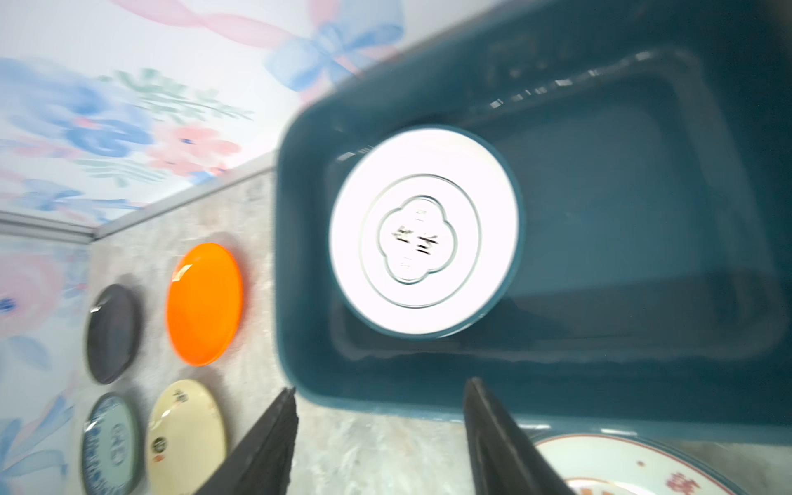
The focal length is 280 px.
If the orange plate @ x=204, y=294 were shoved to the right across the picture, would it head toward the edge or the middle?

the middle

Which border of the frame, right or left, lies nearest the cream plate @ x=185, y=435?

left

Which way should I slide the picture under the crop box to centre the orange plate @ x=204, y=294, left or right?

right

